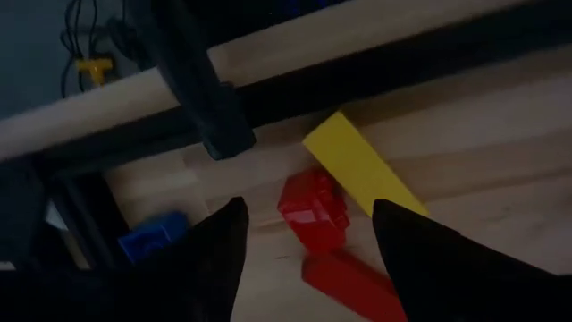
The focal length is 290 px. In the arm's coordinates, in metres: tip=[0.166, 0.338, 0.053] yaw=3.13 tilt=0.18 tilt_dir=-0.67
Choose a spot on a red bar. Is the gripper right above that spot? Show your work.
Red bar: at (349, 282)
Spot straight below the gripper: (318, 185)
Gap right in the picture ≈ 0.018 m
Gap up in the picture ≈ -0.059 m
Picture right, in the arm's axes = (cos(yaw), sin(yaw)) = (cos(3.13), sin(3.13)) = (-1.000, 0.012)
Picture up, in the arm's axes = (-sin(yaw), cos(yaw)) = (-0.012, -1.000)
Move = gap right × picture right + gap up × picture up = 0.018 × (-1.000, 0.012) + (-0.059) × (-0.012, -1.000) = (-0.017, 0.059) m
New position = tip + move = (0.166, 0.338) + (-0.017, 0.059) = (0.149, 0.397) m
Length of the move = √((-0.017)² + 0.059²) = 0.061 m
Lined up (within 0.02 m)? 0.061 ≥ 0.02, so no
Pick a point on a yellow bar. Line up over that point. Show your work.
Yellow bar: at (357, 165)
Spot straight below the gripper: (318, 185)
Gap right in the picture ≈ 0.019 m
Gap up in the picture ≈ 0.010 m
Picture right, in the arm's axes = (cos(yaw), sin(yaw)) = (cos(3.13), sin(3.13)) = (-1.000, 0.012)
Picture up, in the arm's axes = (-sin(yaw), cos(yaw)) = (-0.012, -1.000)
Move = gap right × picture right + gap up × picture up = 0.019 × (-1.000, 0.012) + 0.010 × (-0.012, -1.000) = (-0.019, -0.010) m
New position = tip + move = (0.166, 0.338) + (-0.019, -0.010) = (0.147, 0.328) m
Length of the move = √((-0.019)² + (-0.010)²) = 0.021 m
Already lined up (within 0.02 m)? 0.021 ≥ 0.02, so no
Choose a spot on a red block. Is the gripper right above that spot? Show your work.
Red block: at (313, 210)
Spot straight below the gripper: (318, 185)
Gap right in the picture ≈ -0.002 m
Gap up in the picture ≈ -0.011 m
Picture right, in the arm's axes = (cos(yaw), sin(yaw)) = (cos(3.13), sin(3.13)) = (-1.000, 0.012)
Picture up, in the arm's axes = (-sin(yaw), cos(yaw)) = (-0.012, -1.000)
Move = gap right × picture right + gap up × picture up = -0.002 × (-1.000, 0.012) + (-0.011) × (-0.012, -1.000) = (0.002, 0.011) m
New position = tip + move = (0.166, 0.338) + (0.002, 0.011) = (0.168, 0.349) m
Length of the move = √(0.002² + 0.011²) = 0.011 m
Lined up (within 0.02 m)? 0.011 < 0.02, so yes
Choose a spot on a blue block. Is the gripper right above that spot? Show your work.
Blue block: at (153, 236)
Spot straight below the gripper: (318, 185)
Gap right in the picture ≈ -0.093 m
Gap up in the picture ≈ -0.034 m
Picture right, in the arm's axes = (cos(yaw), sin(yaw)) = (cos(3.13), sin(3.13)) = (-1.000, 0.012)
Picture up, in the arm's axes = (-sin(yaw), cos(yaw)) = (-0.012, -1.000)
Move = gap right × picture right + gap up × picture up = -0.093 × (-1.000, 0.012) + (-0.034) × (-0.012, -1.000) = (0.093, 0.033) m
New position = tip + move = (0.166, 0.338) + (0.093, 0.033) = (0.259, 0.371) m
Length of the move = √(0.093² + 0.033²) = 0.099 m
Lined up (within 0.02 m)? 0.099 ≥ 0.02, so no
